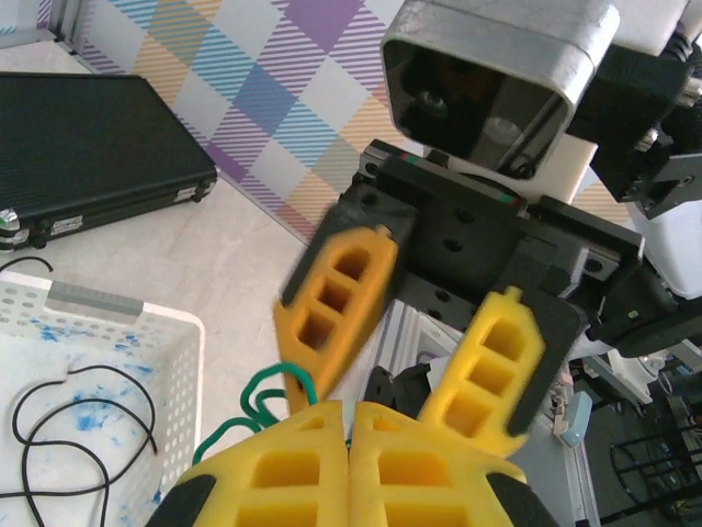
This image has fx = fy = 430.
1. Which one is more in the foreground, pixel (397, 450) or pixel (69, 135)? Reply in plain English.
Checking pixel (397, 450) against pixel (69, 135), the one with less depth is pixel (397, 450).
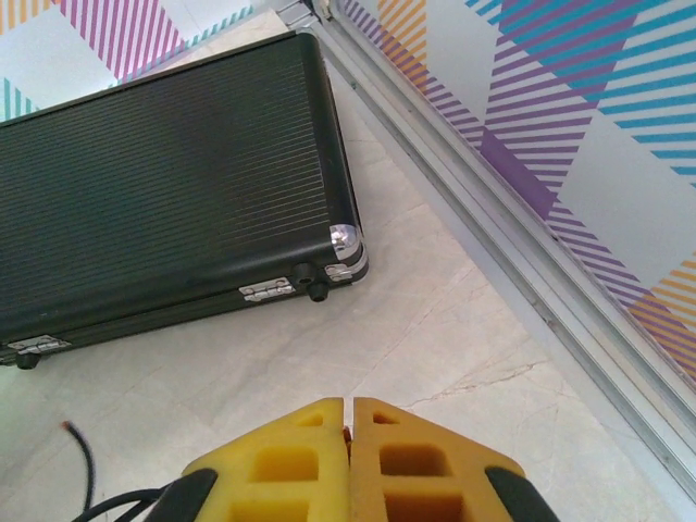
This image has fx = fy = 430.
2. Which one is more in the foreground, pixel (106, 122) or pixel (413, 452)? Reply in plain English.
Checking pixel (106, 122) against pixel (413, 452), the one with less depth is pixel (413, 452).
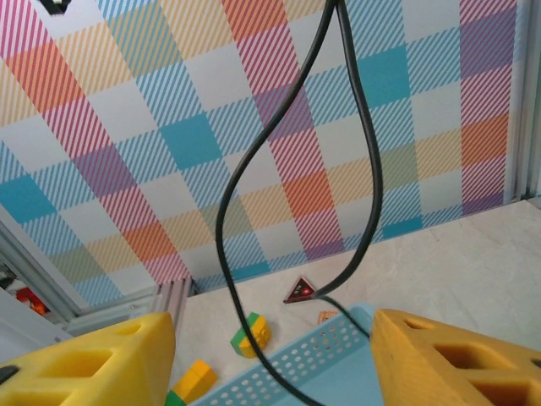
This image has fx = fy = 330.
3. Which one is more in the foreground, pixel (16, 191) or pixel (101, 306)? Reply in plain English.
Checking pixel (16, 191) against pixel (101, 306), the one with less depth is pixel (16, 191).
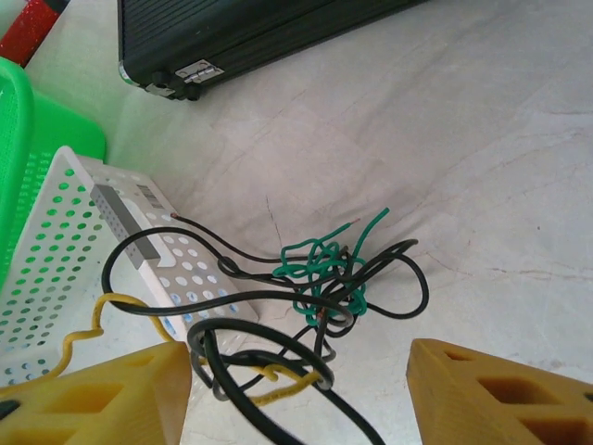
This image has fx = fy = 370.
4. Which one is more in the foreground, pixel (18, 244) or pixel (301, 120)? Reply in plain English.
Checking pixel (18, 244) against pixel (301, 120), the one with less depth is pixel (301, 120).
